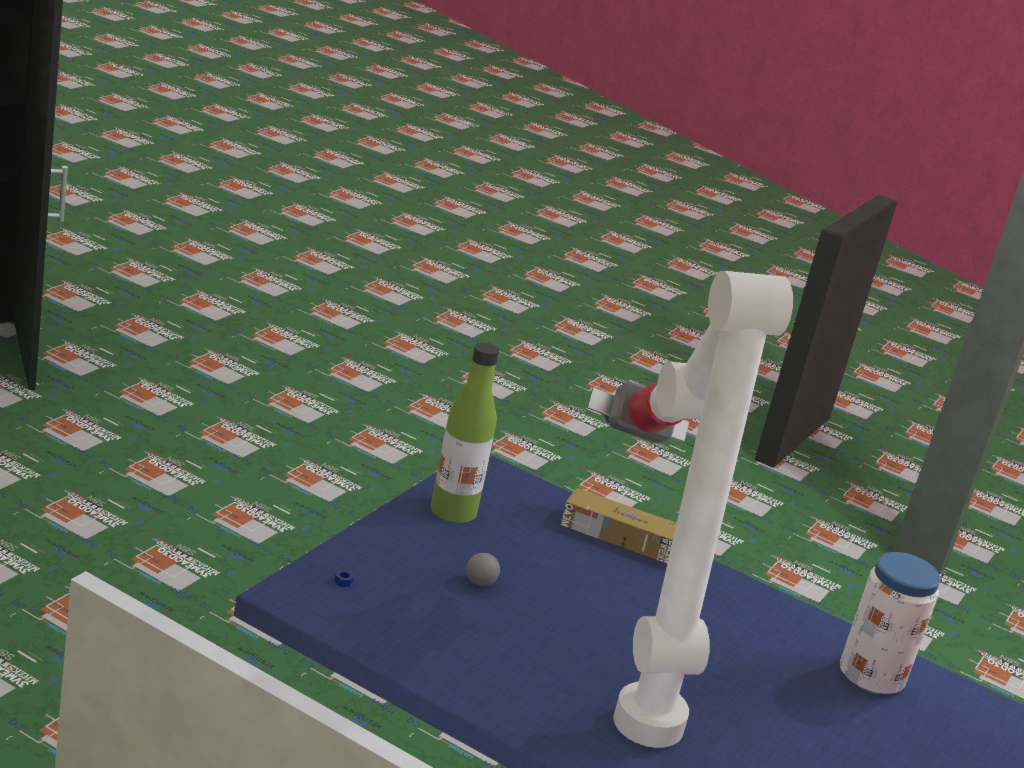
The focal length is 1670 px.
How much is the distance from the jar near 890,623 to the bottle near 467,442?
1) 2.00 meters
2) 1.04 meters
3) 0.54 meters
3)
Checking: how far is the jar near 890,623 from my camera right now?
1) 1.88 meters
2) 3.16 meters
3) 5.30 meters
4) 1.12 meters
1)
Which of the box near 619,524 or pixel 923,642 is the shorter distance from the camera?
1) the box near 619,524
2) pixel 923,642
1)
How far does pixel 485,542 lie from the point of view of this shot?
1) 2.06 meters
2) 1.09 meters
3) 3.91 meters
1)
